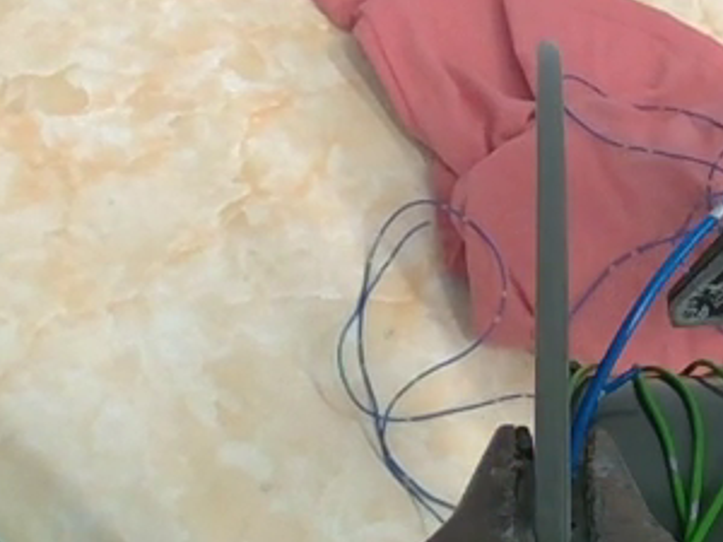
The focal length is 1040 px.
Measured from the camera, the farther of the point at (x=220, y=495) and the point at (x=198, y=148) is the point at (x=198, y=148).
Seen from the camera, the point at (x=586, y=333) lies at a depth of 0.51 m.
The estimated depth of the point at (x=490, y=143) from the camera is 0.57 m.
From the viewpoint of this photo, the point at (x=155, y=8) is 0.59 m away.
